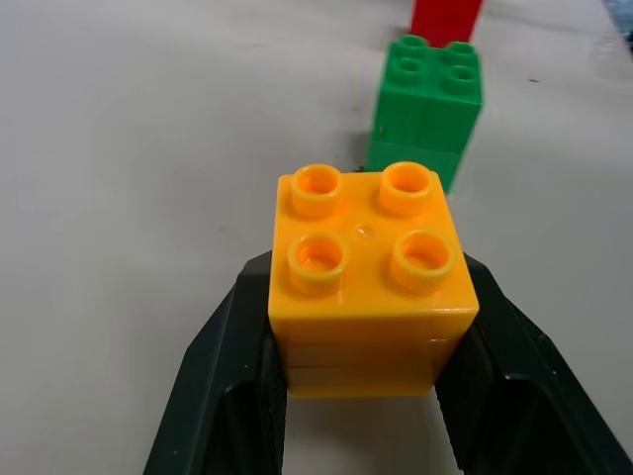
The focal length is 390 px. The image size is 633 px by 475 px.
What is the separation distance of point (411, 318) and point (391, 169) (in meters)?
0.03

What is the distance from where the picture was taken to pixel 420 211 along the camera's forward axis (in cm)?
7.3

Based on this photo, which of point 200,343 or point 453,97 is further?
point 453,97

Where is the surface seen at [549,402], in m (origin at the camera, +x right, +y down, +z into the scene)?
(0.034, 0.024, 0.057)

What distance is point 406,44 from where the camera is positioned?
0.445 feet

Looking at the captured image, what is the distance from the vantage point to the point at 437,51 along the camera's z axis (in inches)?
5.29

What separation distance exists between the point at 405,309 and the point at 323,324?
0.043 ft

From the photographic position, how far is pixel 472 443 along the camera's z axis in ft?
0.21

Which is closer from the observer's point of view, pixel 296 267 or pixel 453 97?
pixel 296 267

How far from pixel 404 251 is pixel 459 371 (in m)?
0.02

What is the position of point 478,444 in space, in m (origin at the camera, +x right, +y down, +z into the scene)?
(0.027, 0.034, 0.065)

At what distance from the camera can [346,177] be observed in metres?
0.08

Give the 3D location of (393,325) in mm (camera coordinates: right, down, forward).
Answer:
(12, 14, 64)

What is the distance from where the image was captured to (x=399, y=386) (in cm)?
8.0

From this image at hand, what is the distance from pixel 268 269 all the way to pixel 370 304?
2.7cm

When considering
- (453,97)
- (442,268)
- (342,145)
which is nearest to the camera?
(442,268)

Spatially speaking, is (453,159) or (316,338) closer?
(316,338)

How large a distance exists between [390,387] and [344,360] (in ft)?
0.05

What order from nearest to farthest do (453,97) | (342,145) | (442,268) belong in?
(442,268)
(453,97)
(342,145)

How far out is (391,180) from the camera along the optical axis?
7.6cm

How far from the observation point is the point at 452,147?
0.427ft

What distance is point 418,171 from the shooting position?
7.5cm

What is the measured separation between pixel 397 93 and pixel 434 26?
9.2cm
